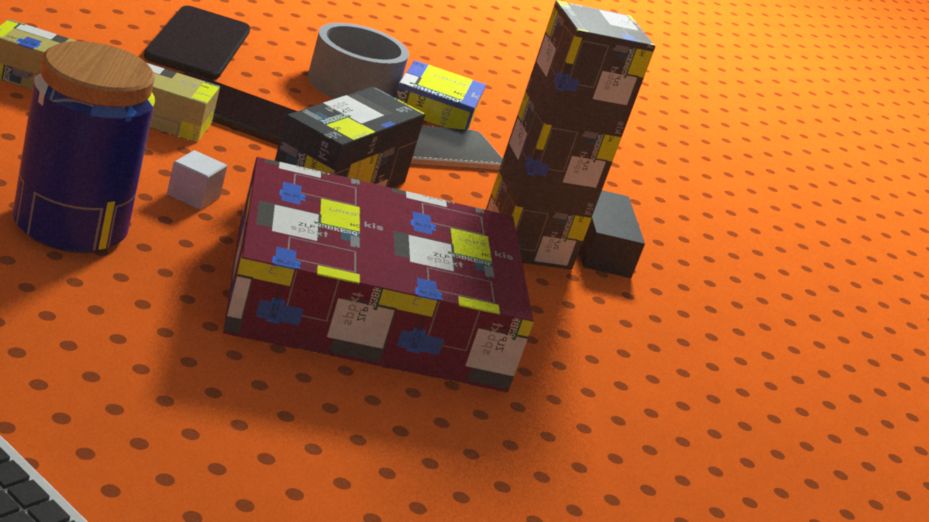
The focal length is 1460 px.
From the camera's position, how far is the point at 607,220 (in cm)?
127.0

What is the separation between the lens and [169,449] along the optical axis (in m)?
0.886

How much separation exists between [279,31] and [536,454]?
0.696 m

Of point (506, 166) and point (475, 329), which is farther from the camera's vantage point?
point (506, 166)

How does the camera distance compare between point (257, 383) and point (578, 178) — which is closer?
point (257, 383)

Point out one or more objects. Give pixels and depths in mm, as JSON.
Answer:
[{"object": "jar", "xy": [83, 146], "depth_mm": 998}]

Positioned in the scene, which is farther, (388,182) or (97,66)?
(388,182)

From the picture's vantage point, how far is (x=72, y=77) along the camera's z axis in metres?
0.981

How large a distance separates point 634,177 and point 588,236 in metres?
0.218

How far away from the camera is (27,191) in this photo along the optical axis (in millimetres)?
1027

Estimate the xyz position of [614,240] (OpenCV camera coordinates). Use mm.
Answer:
(128, -18, 1247)

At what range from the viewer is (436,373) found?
1038 millimetres

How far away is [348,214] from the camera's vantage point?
3.543 feet

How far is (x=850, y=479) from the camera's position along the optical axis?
1.083 metres

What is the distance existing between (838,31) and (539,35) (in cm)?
62.7

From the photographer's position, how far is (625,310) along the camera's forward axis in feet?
3.977

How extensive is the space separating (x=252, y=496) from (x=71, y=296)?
22.4cm

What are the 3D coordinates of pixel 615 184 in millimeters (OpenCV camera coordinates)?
(148, -75, 1435)
